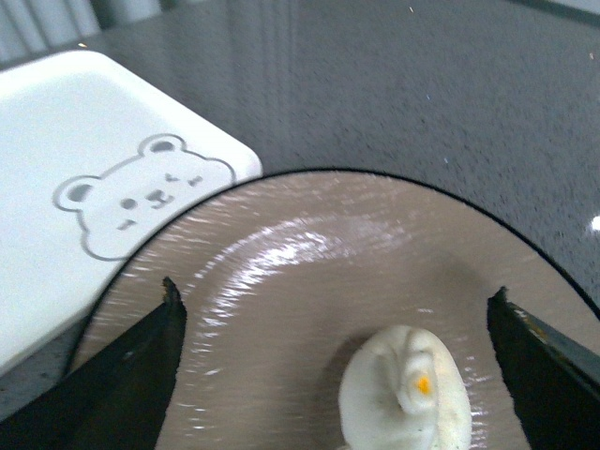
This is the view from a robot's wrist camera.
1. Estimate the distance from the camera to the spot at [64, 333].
about 199 millimeters
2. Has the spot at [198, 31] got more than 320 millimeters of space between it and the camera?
yep
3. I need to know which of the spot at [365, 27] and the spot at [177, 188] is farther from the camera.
the spot at [365, 27]
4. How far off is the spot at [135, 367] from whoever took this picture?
about 74 millimeters
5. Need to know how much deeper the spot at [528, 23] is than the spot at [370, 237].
about 291 millimeters
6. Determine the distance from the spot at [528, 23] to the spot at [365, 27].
about 227 millimeters
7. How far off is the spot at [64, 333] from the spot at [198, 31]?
about 396 millimeters
